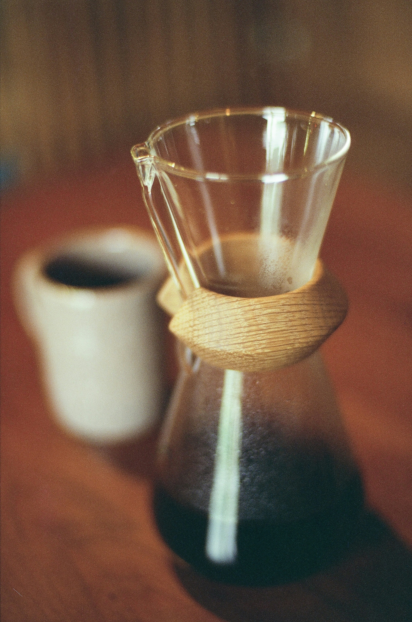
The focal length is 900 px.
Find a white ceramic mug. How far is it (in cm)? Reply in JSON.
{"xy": [96, 331], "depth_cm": 50.6}
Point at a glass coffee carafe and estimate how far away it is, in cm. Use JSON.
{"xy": [251, 421], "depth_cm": 40.9}
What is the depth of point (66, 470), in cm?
50.0
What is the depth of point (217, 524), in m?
0.410
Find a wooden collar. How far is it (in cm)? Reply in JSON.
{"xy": [256, 323], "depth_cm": 37.9}
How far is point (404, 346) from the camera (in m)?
0.564
